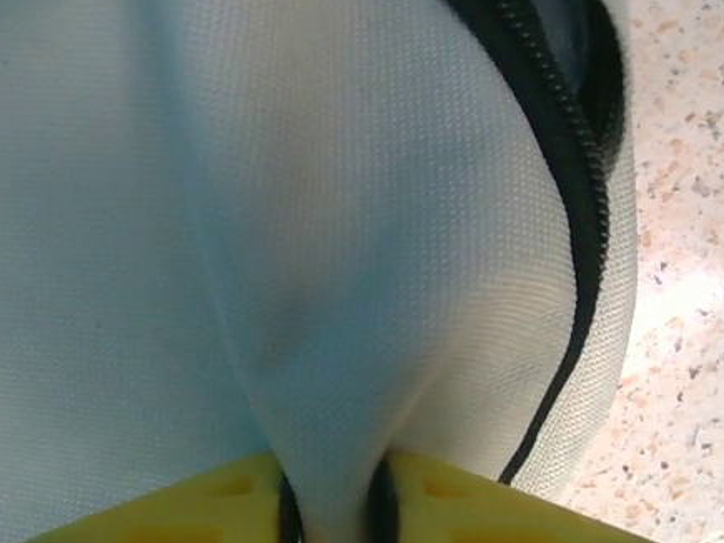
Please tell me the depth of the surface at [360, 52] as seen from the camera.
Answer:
97 mm
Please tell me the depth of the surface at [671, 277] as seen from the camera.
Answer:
137 mm
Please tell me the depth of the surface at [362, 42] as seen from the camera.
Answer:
97 mm
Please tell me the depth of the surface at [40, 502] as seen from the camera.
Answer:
137 mm
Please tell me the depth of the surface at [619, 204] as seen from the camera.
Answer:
125 mm
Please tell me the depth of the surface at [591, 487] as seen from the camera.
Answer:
150 mm
